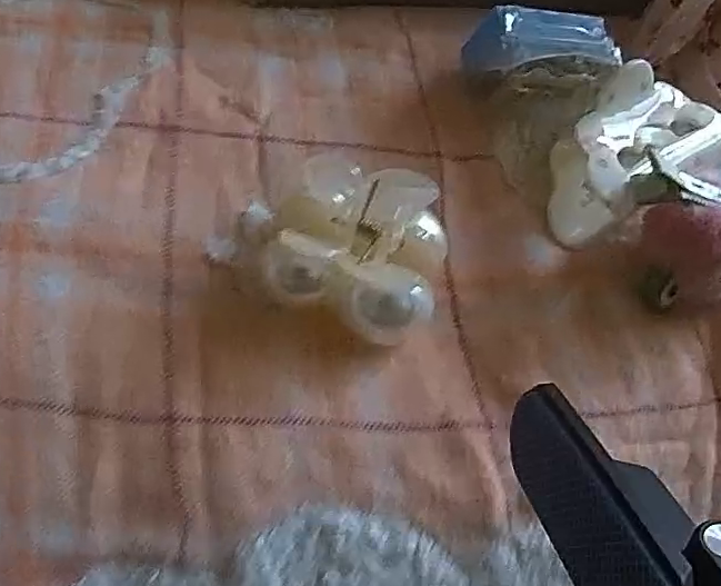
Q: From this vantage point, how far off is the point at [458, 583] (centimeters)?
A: About 15.2 centimeters
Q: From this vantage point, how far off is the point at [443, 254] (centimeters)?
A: About 17.4 centimeters
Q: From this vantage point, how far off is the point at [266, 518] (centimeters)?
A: About 14.8 centimeters
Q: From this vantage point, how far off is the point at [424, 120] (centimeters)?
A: About 20.4 centimeters
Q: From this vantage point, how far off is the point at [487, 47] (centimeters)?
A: About 19.3 centimeters
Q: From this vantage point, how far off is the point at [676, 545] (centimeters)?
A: About 7.7 centimeters
